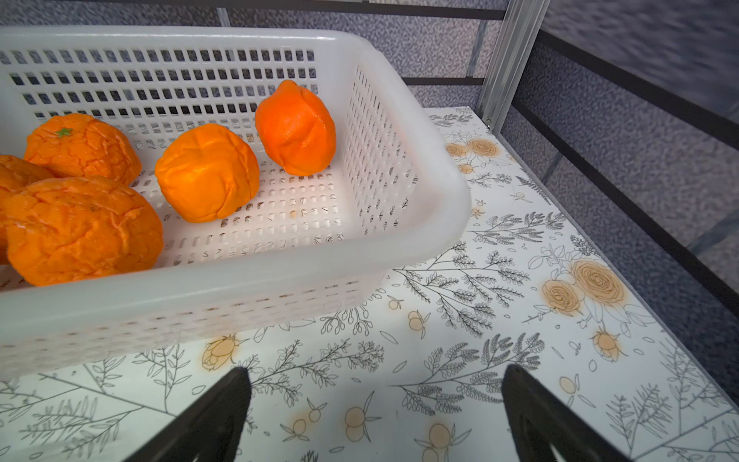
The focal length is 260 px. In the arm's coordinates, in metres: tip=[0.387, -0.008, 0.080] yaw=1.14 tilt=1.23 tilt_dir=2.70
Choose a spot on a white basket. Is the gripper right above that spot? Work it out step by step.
White basket: pixel (381, 210)
Going straight down, the gripper lands at: (368, 421)
Error right in the picture ≈ 0.005 m
Error up in the picture ≈ 0.101 m
Picture right, in the arm's axes = (cos(yaw), sin(yaw)) = (cos(1.14), sin(1.14)) = (0.418, 0.909)
Picture up, in the arm's axes = (-sin(yaw), cos(yaw)) = (-0.909, 0.418)
Move = error right × picture right + error up × picture up = 0.005 × (0.418, 0.909) + 0.101 × (-0.909, 0.418) = (-0.090, 0.047) m
Target = tip + move = (0.387, -0.008) + (-0.090, 0.047) = (0.297, 0.039) m
Length of the move = √((-0.090)² + 0.047²) = 0.102 m
Lined up (within 0.02 m)? 0.102 ≥ 0.02, so no
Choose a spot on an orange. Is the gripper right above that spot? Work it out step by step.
Orange: pixel (296, 129)
Going straight down, the gripper lands at: (368, 421)
Error right in the picture ≈ -0.069 m
Error up in the picture ≈ 0.185 m
Picture right, in the arm's axes = (cos(yaw), sin(yaw)) = (cos(1.14), sin(1.14)) = (0.418, 0.909)
Picture up, in the arm's axes = (-sin(yaw), cos(yaw)) = (-0.909, 0.418)
Move = error right × picture right + error up × picture up = -0.069 × (0.418, 0.909) + 0.185 × (-0.909, 0.418) = (-0.197, 0.015) m
Target = tip + move = (0.387, -0.008) + (-0.197, 0.015) = (0.190, 0.007) m
Length of the move = √((-0.197)² + 0.015²) = 0.198 m
Lined up (within 0.02 m)? 0.198 ≥ 0.02, so no
